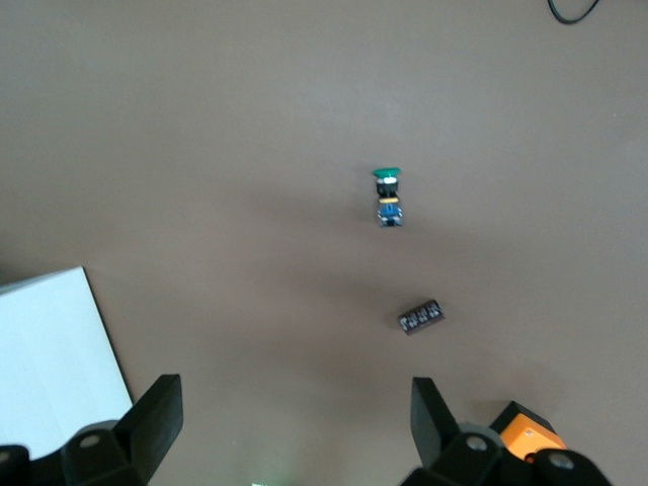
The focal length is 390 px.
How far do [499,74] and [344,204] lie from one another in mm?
266

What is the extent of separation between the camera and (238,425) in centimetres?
67.4

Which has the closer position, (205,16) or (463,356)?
(205,16)

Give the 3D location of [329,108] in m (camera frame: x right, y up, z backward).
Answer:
(0.004, 0.188, -0.543)

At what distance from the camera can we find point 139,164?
1.942ft

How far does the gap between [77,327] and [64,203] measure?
199 mm

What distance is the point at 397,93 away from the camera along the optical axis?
52.8 cm

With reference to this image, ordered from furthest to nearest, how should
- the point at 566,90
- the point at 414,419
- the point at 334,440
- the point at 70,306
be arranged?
1. the point at 334,440
2. the point at 70,306
3. the point at 566,90
4. the point at 414,419

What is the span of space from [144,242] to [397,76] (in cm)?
45.4

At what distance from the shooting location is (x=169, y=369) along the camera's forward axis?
66.5 centimetres

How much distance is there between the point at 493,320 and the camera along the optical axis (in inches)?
22.90

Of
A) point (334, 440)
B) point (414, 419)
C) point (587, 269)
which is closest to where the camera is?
point (414, 419)

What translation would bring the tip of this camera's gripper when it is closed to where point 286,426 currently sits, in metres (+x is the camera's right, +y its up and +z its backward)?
(-0.058, -0.250, -0.500)

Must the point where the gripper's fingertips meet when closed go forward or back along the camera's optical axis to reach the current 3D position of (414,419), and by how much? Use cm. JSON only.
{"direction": "back", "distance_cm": 2.0}

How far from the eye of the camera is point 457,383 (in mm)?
611

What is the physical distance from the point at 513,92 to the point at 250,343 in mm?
532

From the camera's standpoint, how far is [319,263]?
0.59 meters

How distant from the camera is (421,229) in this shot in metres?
0.56

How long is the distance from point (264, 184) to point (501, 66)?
1.172 ft

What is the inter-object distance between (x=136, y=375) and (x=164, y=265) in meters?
0.21

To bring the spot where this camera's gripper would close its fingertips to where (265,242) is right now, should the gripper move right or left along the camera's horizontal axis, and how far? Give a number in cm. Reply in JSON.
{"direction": "left", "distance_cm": 8.1}

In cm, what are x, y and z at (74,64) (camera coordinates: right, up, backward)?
(-37.0, 26.5, -56.9)

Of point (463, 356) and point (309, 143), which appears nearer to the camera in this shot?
point (309, 143)

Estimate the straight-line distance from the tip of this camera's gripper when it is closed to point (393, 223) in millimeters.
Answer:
395

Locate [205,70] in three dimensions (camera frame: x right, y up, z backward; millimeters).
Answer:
(-172, 246, -550)

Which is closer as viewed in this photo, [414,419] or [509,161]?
[414,419]

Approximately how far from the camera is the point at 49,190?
0.62 meters
